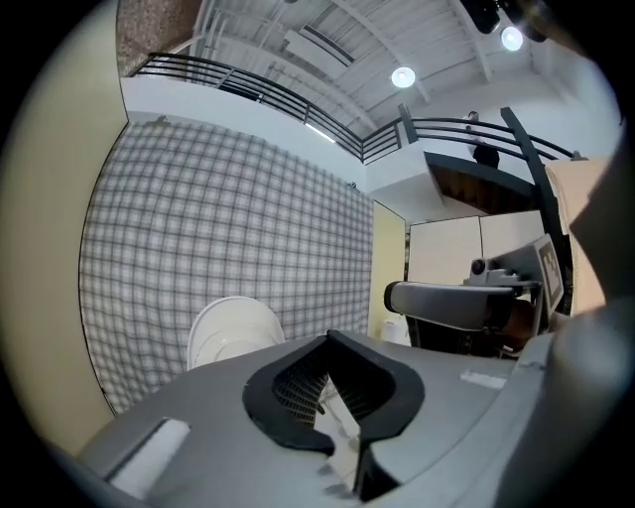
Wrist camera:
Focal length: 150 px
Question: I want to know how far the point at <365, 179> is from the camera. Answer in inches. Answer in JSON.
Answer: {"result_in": 86.6}

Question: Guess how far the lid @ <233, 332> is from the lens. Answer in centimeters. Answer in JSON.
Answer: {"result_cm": 39.4}

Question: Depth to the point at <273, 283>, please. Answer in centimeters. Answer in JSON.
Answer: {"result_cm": 69.4}

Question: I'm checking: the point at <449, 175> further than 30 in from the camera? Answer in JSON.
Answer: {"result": true}

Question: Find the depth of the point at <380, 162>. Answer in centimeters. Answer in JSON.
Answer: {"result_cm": 200.9}

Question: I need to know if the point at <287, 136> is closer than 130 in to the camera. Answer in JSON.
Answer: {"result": true}

